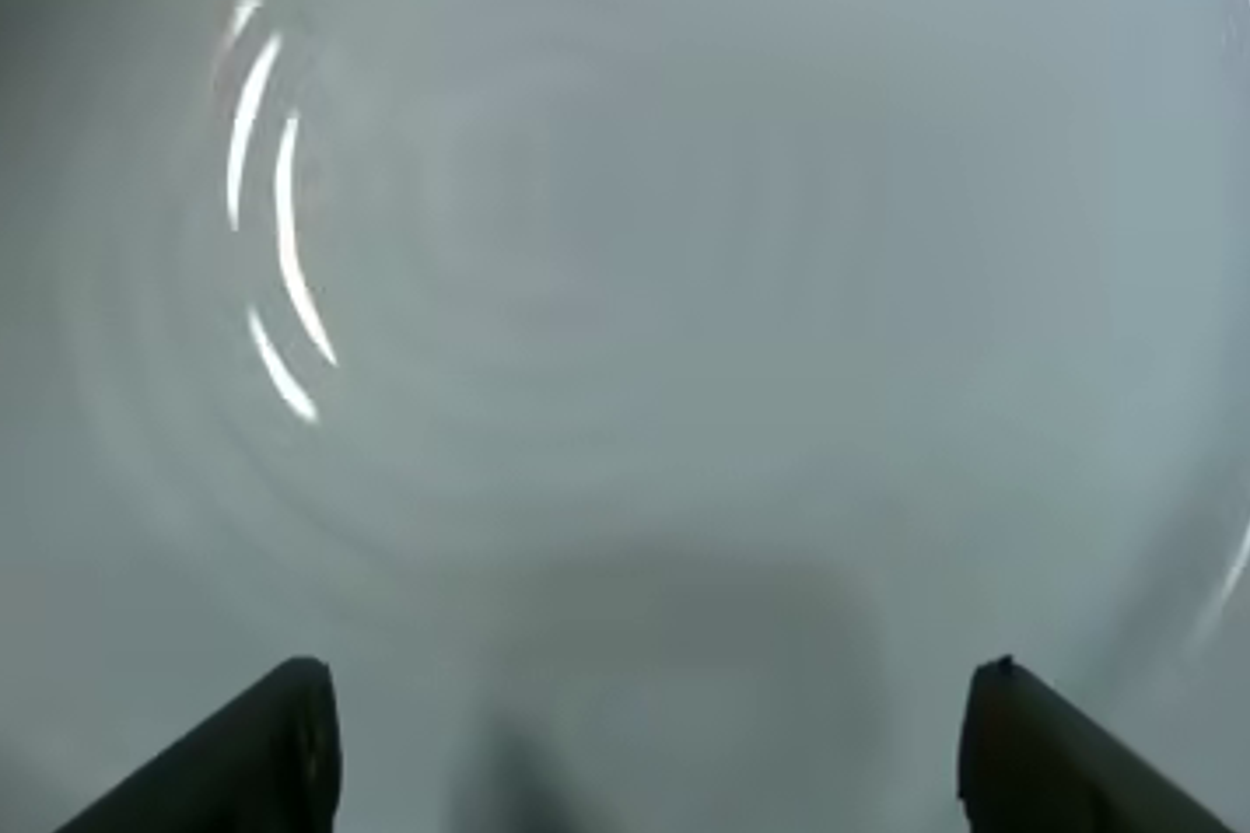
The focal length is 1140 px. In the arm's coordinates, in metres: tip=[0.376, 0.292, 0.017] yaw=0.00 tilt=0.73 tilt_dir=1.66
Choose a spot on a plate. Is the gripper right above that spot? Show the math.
Plate: at (610, 201)
Going straight down, the gripper lands at: (669, 700)
Gap right in the image ≈ -0.007 m
Gap up in the image ≈ 0.056 m
Image right, in the arm's axes = (cos(yaw), sin(yaw)) = (cos(0.00), sin(0.00)) = (1.000, 0.000)
Image up, in the arm's axes = (-sin(yaw), cos(yaw)) = (0.000, 1.000)
Move = gap right × image right + gap up × image up = -0.007 × (1.000, 0.000) + 0.056 × (0.000, 1.000) = (-0.007, 0.056) m
New position = tip + move = (0.376, 0.292) + (-0.007, 0.056) = (0.369, 0.348) m
Distance to move = √((-0.007)² + 0.056²) = 0.056 m
Lined up (within 0.02 m)? 0.056 ≥ 0.02, so no
